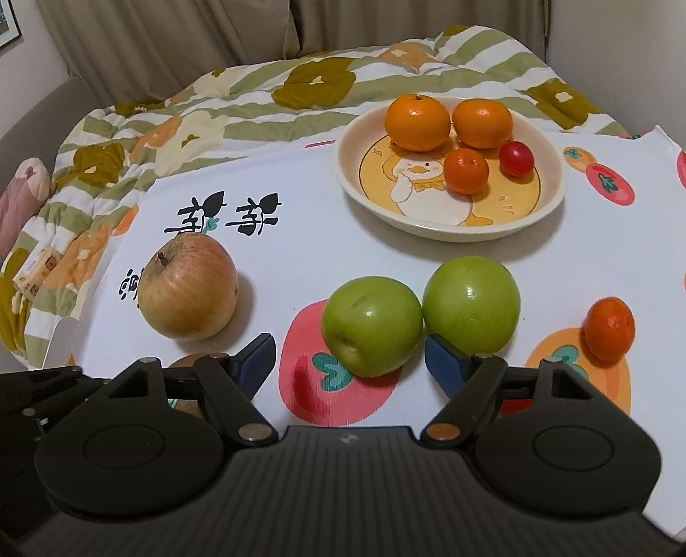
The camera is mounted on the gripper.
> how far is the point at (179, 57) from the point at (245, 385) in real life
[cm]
That's roughly 148.0 cm.
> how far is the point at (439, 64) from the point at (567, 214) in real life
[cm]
That's roughly 82.7 cm.
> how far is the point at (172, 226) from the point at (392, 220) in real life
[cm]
That's roughly 23.0 cm.
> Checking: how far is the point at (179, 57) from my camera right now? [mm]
About 1026 mm.
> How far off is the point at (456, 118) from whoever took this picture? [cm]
Looks like 25.8 cm.
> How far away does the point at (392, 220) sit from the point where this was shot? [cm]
Approximately 20.0 cm.
